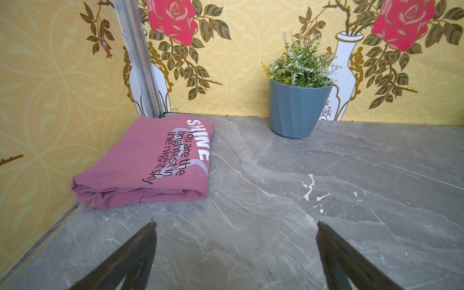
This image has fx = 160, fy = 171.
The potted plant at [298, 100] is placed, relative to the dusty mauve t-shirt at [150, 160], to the right in this shot.
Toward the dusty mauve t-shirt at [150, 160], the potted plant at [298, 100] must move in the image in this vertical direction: down.
